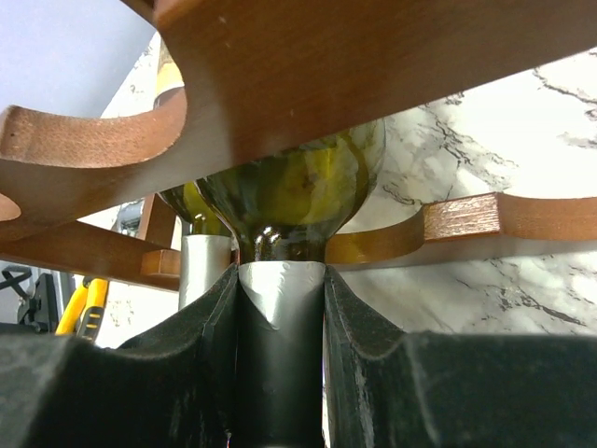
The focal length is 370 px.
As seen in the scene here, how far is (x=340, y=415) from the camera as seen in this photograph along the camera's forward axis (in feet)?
0.30

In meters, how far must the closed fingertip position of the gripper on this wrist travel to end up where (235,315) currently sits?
0.04

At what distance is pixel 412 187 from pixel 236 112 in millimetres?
140

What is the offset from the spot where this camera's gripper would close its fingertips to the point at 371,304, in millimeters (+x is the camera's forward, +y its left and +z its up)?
(32, -41, -19)

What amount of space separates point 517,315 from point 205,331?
0.12 metres

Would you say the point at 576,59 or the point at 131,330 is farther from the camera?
the point at 131,330

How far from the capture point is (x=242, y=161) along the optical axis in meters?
0.08

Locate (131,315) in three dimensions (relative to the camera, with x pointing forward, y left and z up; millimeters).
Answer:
(309, 144, -76)

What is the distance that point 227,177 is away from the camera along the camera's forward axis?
113 millimetres

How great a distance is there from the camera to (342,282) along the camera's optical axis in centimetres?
12.4

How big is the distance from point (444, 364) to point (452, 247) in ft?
0.37

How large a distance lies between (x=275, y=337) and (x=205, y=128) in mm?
68

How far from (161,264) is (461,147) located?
0.19m

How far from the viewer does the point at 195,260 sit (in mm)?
205

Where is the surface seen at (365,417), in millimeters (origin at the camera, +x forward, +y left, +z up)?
(60, -11, -32)

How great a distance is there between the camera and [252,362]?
112 millimetres

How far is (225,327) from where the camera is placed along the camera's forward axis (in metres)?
0.10

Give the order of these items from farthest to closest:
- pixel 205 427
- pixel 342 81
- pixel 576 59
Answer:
pixel 576 59
pixel 205 427
pixel 342 81

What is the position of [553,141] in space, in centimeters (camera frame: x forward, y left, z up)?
(15.4, -10.8, 3.6)

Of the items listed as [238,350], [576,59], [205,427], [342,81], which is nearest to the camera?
[342,81]

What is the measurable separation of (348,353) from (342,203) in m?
0.06

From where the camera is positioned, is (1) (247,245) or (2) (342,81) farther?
(1) (247,245)

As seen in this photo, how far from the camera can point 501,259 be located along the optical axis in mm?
153

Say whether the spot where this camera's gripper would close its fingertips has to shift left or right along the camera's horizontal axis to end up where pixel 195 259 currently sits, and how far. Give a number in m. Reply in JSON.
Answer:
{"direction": "left", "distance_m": 0.054}

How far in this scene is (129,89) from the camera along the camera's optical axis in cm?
47.6

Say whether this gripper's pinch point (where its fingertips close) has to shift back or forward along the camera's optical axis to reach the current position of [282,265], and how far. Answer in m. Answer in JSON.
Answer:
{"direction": "back", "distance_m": 0.031}
